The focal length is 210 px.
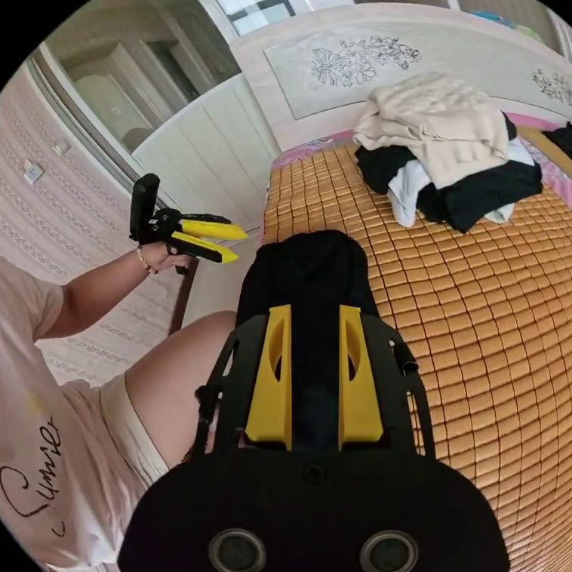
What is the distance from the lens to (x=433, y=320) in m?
0.220

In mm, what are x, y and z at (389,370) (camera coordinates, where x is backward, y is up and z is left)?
(-70, -32, -39)

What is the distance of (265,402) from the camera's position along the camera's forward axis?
6.6 cm

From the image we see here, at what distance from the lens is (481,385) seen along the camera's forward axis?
0.520 ft

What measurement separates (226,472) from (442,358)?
256mm

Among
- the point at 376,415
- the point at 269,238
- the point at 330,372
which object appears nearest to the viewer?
the point at 376,415

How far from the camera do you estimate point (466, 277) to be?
0.224 m

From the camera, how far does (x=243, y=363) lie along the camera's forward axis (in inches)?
3.22

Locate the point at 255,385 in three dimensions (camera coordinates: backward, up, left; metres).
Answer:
(-0.072, -0.036, 0.012)

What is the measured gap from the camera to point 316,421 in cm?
18.8

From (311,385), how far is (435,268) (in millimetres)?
232

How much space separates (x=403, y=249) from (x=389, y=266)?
0.130 ft

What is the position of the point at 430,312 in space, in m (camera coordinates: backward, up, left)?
(-0.226, -0.031, -0.183)

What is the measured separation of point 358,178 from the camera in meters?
0.413

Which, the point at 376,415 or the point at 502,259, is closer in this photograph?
the point at 376,415

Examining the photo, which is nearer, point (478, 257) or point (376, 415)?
point (376, 415)

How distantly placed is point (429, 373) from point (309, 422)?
15.0cm

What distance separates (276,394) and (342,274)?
209mm

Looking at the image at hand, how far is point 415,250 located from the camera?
276mm

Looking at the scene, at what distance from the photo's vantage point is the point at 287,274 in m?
0.283

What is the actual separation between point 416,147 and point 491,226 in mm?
192

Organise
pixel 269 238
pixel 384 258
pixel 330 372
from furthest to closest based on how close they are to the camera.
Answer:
pixel 269 238 → pixel 384 258 → pixel 330 372

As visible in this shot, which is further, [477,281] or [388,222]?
[388,222]
